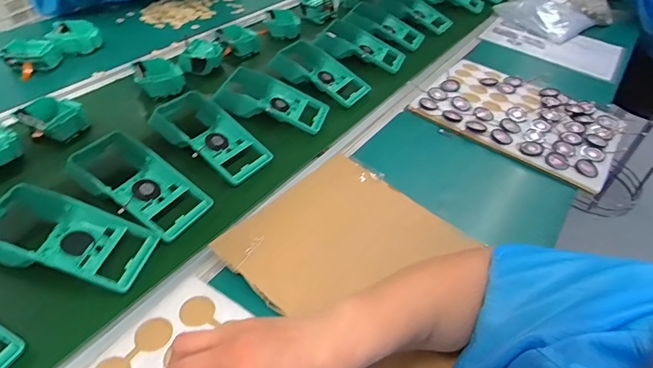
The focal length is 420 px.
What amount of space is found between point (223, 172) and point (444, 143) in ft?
1.27

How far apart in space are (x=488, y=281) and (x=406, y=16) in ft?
2.80

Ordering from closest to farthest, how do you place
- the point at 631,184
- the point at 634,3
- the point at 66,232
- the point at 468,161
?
the point at 66,232 < the point at 468,161 < the point at 634,3 < the point at 631,184

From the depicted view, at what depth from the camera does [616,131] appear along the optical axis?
0.76 meters

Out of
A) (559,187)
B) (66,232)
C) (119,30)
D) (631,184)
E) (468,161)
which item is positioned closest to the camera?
(66,232)

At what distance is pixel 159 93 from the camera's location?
2.404 ft

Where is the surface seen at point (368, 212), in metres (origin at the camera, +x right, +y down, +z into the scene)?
(0.057, 0.038, 0.557)

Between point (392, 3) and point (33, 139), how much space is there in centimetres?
83.9

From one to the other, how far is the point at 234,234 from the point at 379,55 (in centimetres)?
57.4

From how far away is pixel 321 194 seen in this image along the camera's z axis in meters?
0.56

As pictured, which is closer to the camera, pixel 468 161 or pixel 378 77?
pixel 468 161

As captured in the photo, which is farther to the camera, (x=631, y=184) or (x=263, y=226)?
(x=631, y=184)

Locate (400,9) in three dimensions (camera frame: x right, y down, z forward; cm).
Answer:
(19.0, -44.6, 106.2)

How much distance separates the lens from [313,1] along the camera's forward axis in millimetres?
1055

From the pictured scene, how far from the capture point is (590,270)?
0.31 metres

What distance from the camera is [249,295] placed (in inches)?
17.70

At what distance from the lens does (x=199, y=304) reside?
432mm

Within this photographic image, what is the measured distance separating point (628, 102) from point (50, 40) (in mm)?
1748

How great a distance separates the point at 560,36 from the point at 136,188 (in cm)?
108.6

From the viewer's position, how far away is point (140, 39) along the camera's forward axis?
0.92m

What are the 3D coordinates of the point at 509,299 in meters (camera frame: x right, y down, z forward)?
(0.154, 0.096, 0.349)

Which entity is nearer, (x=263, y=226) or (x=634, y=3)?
(x=263, y=226)

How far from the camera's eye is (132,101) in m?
0.73
